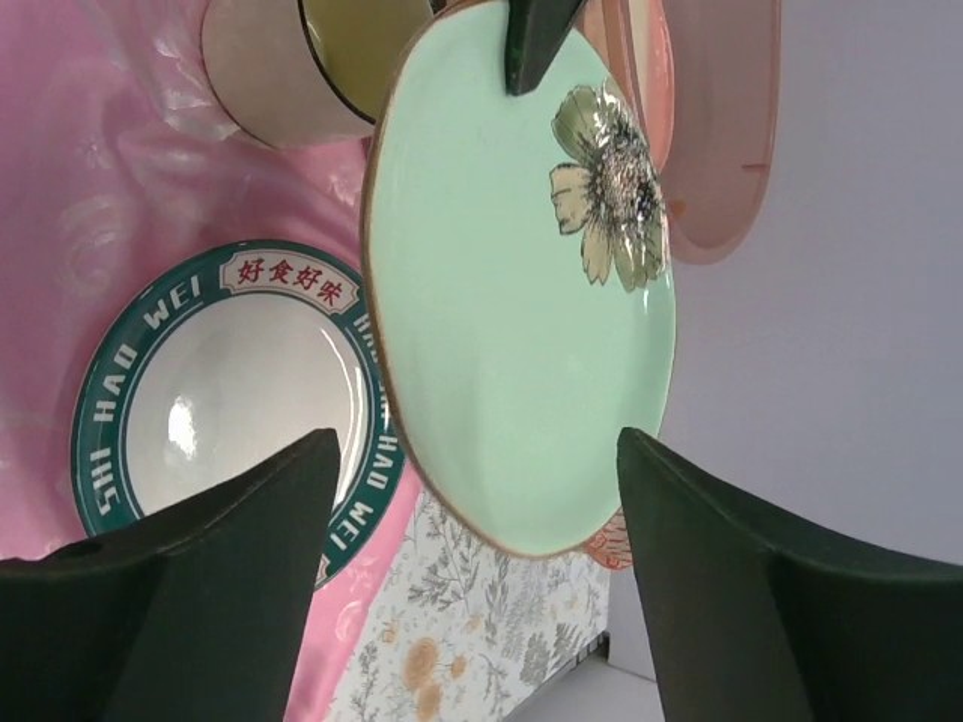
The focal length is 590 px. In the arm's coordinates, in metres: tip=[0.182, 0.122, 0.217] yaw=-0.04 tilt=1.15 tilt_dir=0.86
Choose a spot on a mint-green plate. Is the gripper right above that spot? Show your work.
Mint-green plate: at (519, 274)
Where the gripper would land: (423, 435)
Offset right in the image: about 0.059 m
Offset up in the image: about 0.047 m
Image right, in the arm's axes = (cos(yaw), sin(yaw)) = (cos(-0.04), sin(-0.04)) = (0.999, -0.040)
Image up, in the arm's axes = (-sin(yaw), cos(yaw)) = (0.040, 0.999)
Move = offset right * image right + offset up * image up = 0.059 * (0.999, -0.040) + 0.047 * (0.040, 0.999) = (0.061, 0.045) m
Target = tip + move = (0.182, 0.122) + (0.061, 0.045) = (0.243, 0.167) m
Length of the move = sqrt(0.061^2 + 0.045^2) = 0.076 m
Lined up (within 0.02 m)? 0.076 >= 0.02, so no
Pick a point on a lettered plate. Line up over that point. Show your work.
Lettered plate: at (243, 352)
Where the gripper would land: (423, 435)
Offset right in the image: about 0.058 m (measured parallel to the ground, though from here the point appears left of the landing spot)
Offset up in the image: about 0.015 m
Image right, in the arm's axes = (cos(yaw), sin(yaw)) = (cos(-0.04), sin(-0.04)) = (0.999, -0.040)
Image up, in the arm's axes = (-sin(yaw), cos(yaw)) = (0.040, 0.999)
Move = offset right * image right + offset up * image up = 0.058 * (0.999, -0.040) + 0.015 * (0.040, 0.999) = (0.059, 0.013) m
Target = tip + move = (0.182, 0.122) + (0.059, 0.013) = (0.241, 0.135) m
Length of the move = sqrt(0.059^2 + 0.013^2) = 0.060 m
Lined up already (within 0.02 m)? 0.060 >= 0.02, so no
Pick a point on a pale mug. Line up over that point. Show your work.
Pale mug: at (298, 68)
Where the gripper would land: (423, 435)
Offset right in the image: about 0.044 m (measured parallel to the ground, though from here the point appears left of the landing spot)
Offset up in the image: about 0.138 m
Image right, in the arm's axes = (cos(yaw), sin(yaw)) = (cos(-0.04), sin(-0.04)) = (0.999, -0.040)
Image up, in the arm's axes = (-sin(yaw), cos(yaw)) = (0.040, 0.999)
Move = offset right * image right + offset up * image up = 0.044 * (0.999, -0.040) + 0.138 * (0.040, 0.999) = (0.049, 0.136) m
Target = tip + move = (0.182, 0.122) + (0.049, 0.136) = (0.231, 0.258) m
Length of the move = sqrt(0.049^2 + 0.136^2) = 0.145 m
Lined up already (within 0.02 m)? 0.145 >= 0.02, so no
